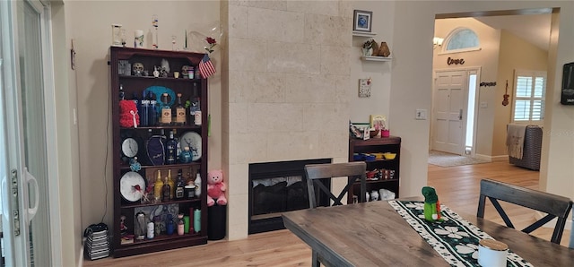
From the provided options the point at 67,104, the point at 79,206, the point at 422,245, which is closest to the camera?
the point at 422,245

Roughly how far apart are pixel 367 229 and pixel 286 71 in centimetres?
228

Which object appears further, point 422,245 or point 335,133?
point 335,133

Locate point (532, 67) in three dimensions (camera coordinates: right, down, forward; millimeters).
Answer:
(5469, -1470, 8484)

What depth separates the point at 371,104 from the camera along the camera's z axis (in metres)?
4.61

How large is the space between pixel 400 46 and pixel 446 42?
209 inches

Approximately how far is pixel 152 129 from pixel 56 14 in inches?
50.3

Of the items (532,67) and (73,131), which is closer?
(73,131)

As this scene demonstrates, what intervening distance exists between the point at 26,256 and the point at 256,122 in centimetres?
234

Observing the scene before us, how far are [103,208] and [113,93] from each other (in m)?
1.11

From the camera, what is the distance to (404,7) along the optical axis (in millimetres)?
4527

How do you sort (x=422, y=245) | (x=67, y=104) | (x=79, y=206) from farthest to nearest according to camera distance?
(x=79, y=206) → (x=67, y=104) → (x=422, y=245)

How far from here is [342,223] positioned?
1.90 metres

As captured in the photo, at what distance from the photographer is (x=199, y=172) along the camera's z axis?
11.9ft

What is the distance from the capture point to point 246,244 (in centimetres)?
359

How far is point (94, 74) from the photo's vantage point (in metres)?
3.33

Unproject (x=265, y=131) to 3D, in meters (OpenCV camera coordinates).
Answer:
(-0.22, -0.02, 3.73)

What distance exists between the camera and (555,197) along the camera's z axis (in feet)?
5.93

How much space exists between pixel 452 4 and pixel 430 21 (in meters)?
0.29

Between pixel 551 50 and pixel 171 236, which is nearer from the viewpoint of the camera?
pixel 171 236

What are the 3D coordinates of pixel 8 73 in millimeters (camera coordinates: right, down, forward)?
(-1016, -218, 1388)

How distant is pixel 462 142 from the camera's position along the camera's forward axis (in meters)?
8.73

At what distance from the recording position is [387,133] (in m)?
4.48
